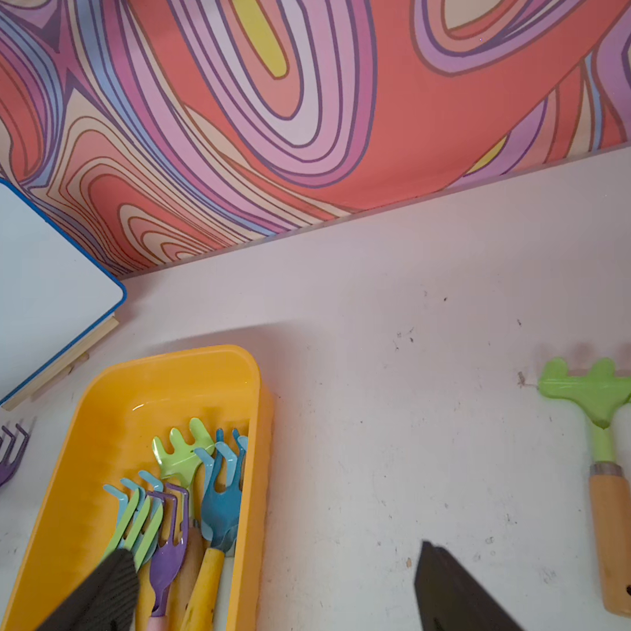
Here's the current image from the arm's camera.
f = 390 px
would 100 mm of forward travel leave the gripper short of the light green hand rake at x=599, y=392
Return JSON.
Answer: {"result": true}
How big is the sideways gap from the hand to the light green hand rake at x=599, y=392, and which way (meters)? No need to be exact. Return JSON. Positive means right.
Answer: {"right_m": 0.25}
